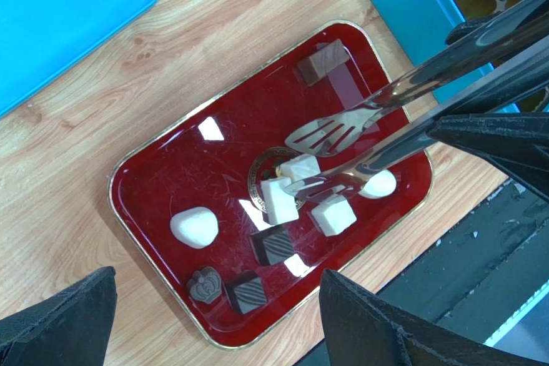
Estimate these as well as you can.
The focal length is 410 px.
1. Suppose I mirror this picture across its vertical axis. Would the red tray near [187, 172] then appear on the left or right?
right
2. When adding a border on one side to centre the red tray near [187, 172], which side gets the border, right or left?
left
